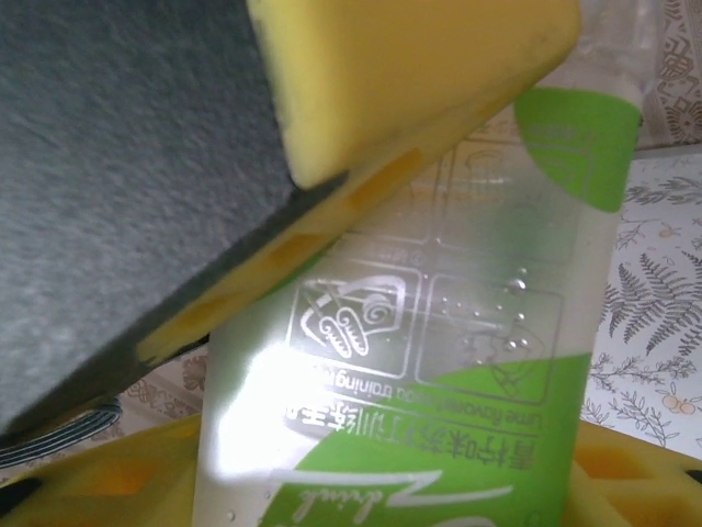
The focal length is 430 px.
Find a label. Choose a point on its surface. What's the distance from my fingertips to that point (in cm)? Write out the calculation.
Where the fingertips would meet: pixel (359, 426), depth ≈ 9.3 cm
Label: pixel (578, 134), depth ≈ 5.3 cm
Forward = object depth - fingertip depth = 5.3 - 9.3 = -4.0 cm
Right of the fingertips ≈ 2.7 cm
Down from the fingertips ≈ -5.2 cm
Distance = sqrt(forward^2 + right^2 + down^2) = sqrt((-4.0)^2 + 2.7^2 + (-5.2)^2) = 7.1 cm
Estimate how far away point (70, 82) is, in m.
0.03
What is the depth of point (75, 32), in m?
0.03
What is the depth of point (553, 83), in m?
0.05
